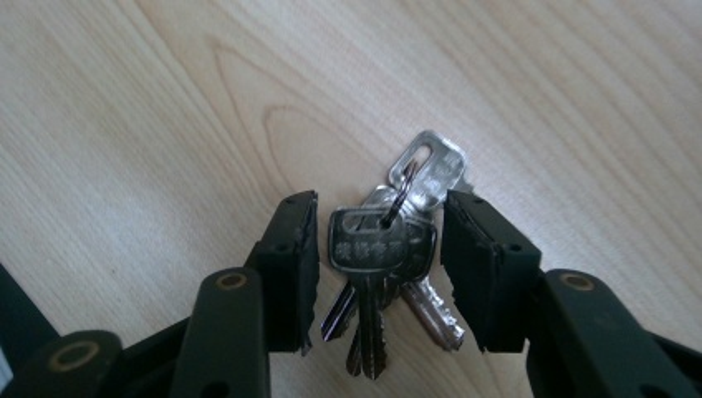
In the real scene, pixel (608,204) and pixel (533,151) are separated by 3.0cm, point to point.
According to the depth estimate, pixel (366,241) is 10.9cm from the camera.
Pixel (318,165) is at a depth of 11.9cm.
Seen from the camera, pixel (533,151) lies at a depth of 11.9cm.
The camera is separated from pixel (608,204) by 11.8cm.
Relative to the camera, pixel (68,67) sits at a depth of 12.1cm.
